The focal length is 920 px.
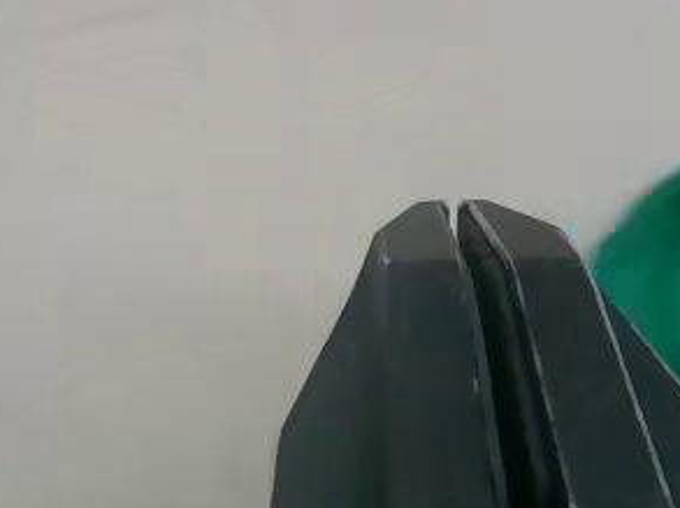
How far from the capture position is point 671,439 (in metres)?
0.064

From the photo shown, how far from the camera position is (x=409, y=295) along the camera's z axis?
7.2 centimetres

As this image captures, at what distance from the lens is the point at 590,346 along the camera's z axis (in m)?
0.068

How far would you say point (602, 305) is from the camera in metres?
0.072

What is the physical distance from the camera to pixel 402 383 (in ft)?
0.215

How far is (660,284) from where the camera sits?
152 mm

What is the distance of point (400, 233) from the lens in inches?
3.28

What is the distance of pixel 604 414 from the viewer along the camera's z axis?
6.4cm

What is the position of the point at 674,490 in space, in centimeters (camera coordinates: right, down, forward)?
(2.2, 1.5, 6.1)

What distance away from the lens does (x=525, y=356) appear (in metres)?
0.067
